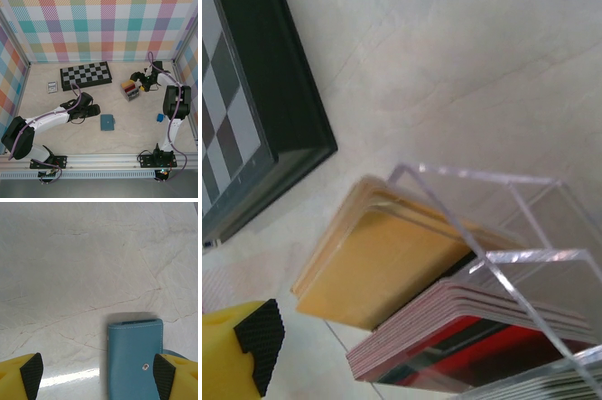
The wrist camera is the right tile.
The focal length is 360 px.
Teleop check — nudging the hand 8 centimeters forward, would it still be short of the box at (553, 224)? Answer: Nope.
Tell me the sideways distance I'd have to cover to line up with the box at (553, 224). (in cm) Answer: 4.3 right
